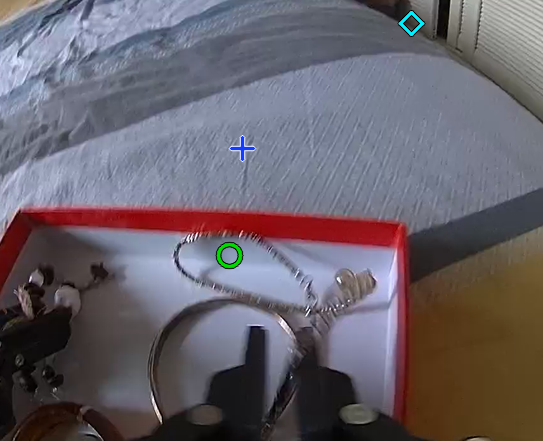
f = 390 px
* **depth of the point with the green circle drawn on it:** 180 mm
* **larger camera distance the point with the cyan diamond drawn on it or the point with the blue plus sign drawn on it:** The point with the cyan diamond drawn on it
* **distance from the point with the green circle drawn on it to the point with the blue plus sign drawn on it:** 89 mm
